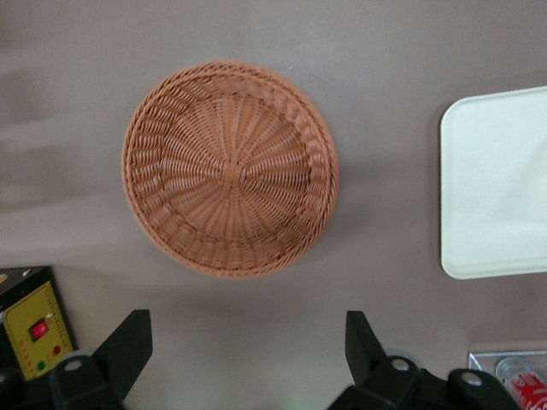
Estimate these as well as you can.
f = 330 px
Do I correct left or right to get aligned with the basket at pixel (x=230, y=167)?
Left
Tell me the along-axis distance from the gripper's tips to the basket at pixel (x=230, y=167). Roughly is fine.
0.33 meters
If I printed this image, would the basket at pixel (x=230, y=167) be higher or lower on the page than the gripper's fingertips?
Higher
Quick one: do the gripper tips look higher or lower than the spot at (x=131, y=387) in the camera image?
Higher
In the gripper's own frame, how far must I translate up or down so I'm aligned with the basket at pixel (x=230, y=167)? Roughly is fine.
Up: 0.06 meters
